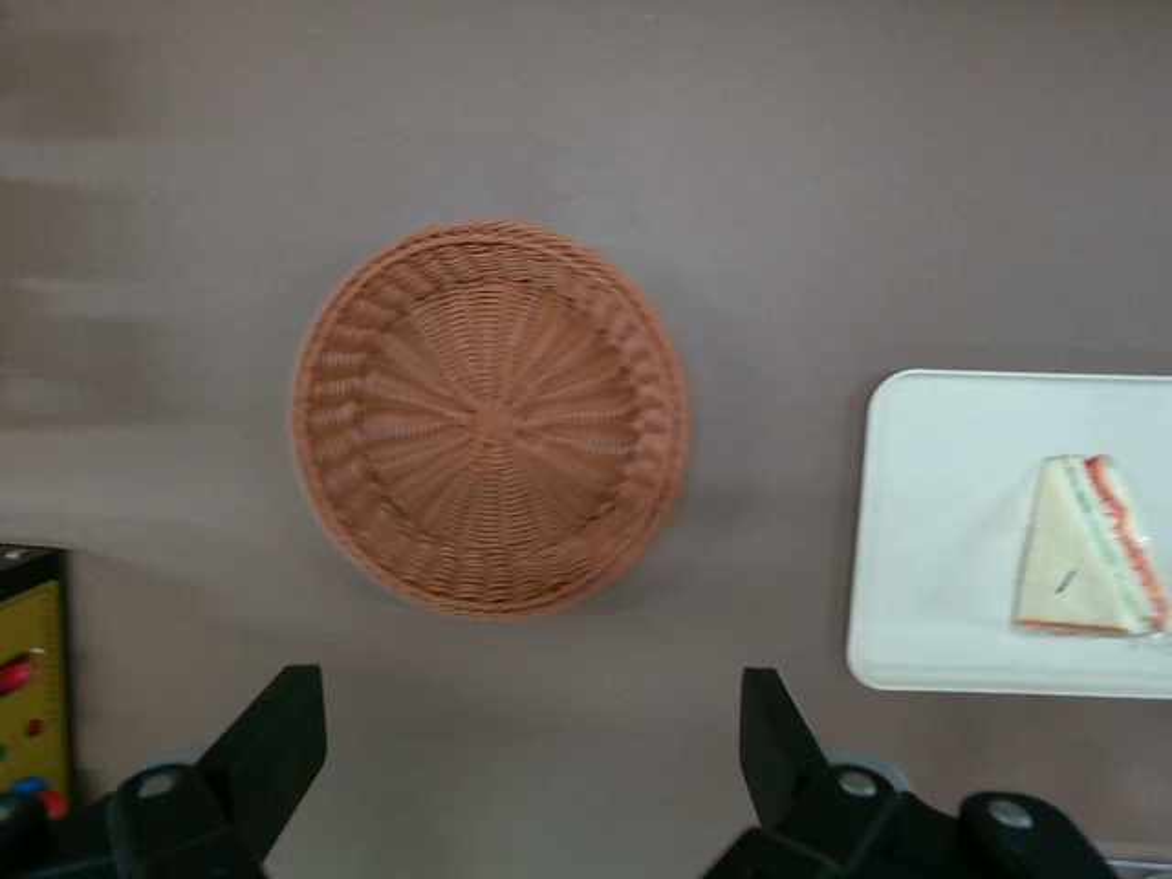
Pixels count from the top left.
[request] The tray located at column 958, row 440 is where the basket located at column 495, row 420 has to end up. Which way does it move, left or right?
[reply] Right
[request] Would you say the basket located at column 495, row 420 is narrower than 40 centimetres? Yes or no?
[reply] Yes
